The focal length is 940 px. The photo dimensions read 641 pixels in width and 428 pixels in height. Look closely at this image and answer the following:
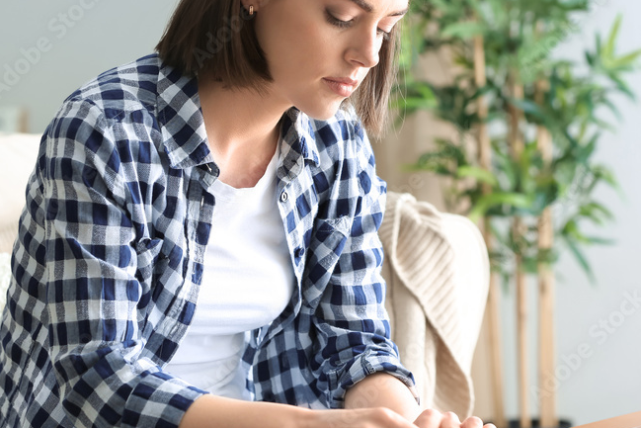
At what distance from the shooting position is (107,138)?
3.60ft

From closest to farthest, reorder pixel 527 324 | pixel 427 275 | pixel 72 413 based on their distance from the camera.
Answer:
pixel 72 413
pixel 427 275
pixel 527 324

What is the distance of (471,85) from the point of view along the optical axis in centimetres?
277

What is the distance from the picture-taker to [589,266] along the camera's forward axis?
2794mm

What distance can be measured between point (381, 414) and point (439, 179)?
2.16 meters

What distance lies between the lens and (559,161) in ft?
8.69

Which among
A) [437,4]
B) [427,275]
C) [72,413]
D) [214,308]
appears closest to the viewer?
[72,413]

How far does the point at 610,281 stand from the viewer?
2.99 m

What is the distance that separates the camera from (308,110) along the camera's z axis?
1220 mm

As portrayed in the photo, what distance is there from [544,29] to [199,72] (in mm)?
1851

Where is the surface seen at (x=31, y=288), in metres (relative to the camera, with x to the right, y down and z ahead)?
(-0.36, 0.09, 1.16)

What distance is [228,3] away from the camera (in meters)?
1.20

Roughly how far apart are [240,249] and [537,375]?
207cm

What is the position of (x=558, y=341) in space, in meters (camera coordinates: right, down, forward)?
(0.78, 0.42, 3.10)

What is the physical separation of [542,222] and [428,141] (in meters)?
0.52

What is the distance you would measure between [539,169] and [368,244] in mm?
1431

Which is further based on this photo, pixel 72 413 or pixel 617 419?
pixel 617 419

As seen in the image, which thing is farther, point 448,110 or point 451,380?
point 448,110

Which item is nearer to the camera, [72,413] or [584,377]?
[72,413]

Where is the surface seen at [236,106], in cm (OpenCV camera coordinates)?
(-11, -15, 128)

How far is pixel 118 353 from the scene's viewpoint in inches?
40.3

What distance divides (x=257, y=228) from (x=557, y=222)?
1.93 m

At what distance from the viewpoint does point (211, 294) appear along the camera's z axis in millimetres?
1225
